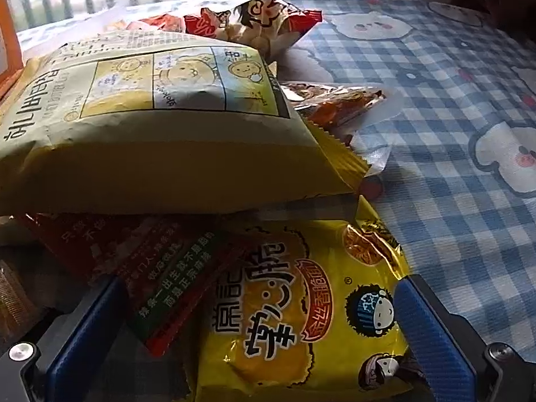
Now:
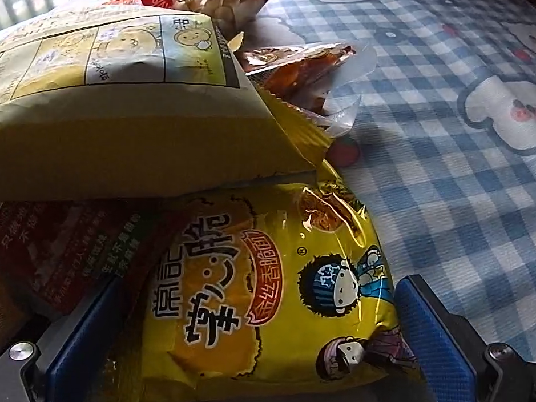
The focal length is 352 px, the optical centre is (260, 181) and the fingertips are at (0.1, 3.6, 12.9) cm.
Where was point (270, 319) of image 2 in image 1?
[322, 337]
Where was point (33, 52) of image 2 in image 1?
[92, 74]
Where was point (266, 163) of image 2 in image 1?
[310, 186]
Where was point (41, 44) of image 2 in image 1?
[97, 66]
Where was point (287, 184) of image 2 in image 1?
[333, 220]
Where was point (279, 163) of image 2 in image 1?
[322, 187]
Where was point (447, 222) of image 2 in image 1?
[455, 255]
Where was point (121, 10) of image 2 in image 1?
[171, 38]
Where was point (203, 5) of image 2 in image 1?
[241, 34]
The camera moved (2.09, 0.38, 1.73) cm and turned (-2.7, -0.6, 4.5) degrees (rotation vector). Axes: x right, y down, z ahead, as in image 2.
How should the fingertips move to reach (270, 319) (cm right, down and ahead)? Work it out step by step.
Same point in image 1: (322, 337)
Lens distortion: too large to triangulate
Estimated depth: about 9.3 cm
Right of the camera: about 0.3 cm
Down from the camera: about 3.9 cm
Offset = (right, down, depth) - fingertips = (0.3, 3.9, 9.3) - (0.1, 3.6, 12.9) = (0.2, 0.3, -3.6) cm
Between the fingers? maybe
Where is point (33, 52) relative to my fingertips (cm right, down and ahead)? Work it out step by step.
Same point in image 1: (92, 74)
Lens distortion: too large to triangulate
Estimated depth: about 11.9 cm
Right of the camera: about -9.6 cm
Down from the camera: about -5.4 cm
Offset = (right, down, depth) - fingertips = (-9.6, -5.4, 11.9) - (0.1, 3.6, 12.9) = (-9.7, -9.0, -1.0) cm
Between the fingers? no
